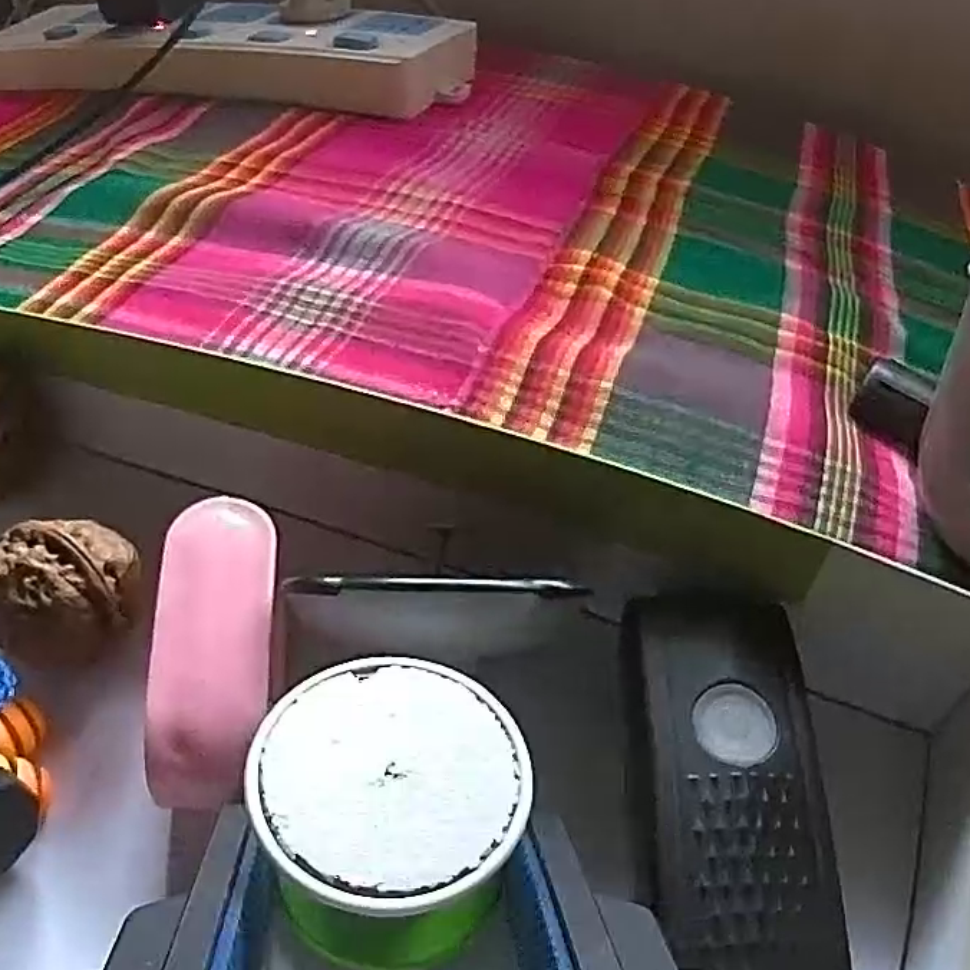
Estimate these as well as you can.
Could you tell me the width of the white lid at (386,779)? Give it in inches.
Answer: About 1.3 inches.
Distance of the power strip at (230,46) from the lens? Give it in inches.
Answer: About 12.1 inches.
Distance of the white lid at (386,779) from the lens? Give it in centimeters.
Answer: About 10.2 centimeters.
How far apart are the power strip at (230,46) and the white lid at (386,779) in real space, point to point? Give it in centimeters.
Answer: About 33.2 centimeters.
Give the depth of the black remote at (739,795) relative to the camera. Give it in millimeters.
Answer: About 109 millimeters.
